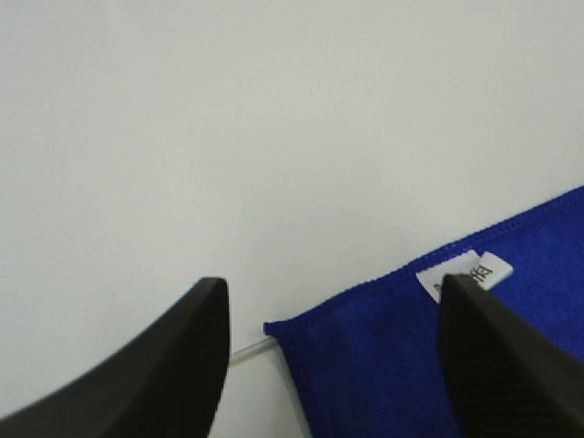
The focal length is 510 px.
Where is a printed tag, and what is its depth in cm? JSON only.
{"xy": [430, 278], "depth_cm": 20.1}
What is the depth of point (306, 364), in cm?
18.6
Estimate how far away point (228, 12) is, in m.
0.335
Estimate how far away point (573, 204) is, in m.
0.215
